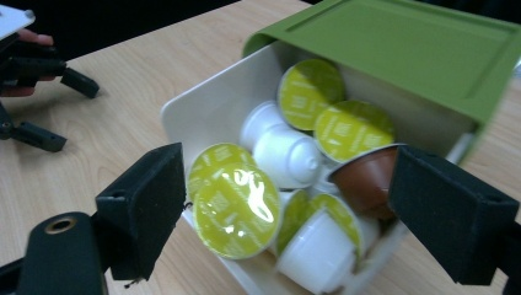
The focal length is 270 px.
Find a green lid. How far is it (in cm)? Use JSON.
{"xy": [440, 52], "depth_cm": 16.5}
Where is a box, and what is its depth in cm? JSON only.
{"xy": [425, 58], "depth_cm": 16.0}
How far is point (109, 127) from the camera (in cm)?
30.9
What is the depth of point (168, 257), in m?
0.208
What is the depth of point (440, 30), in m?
0.188
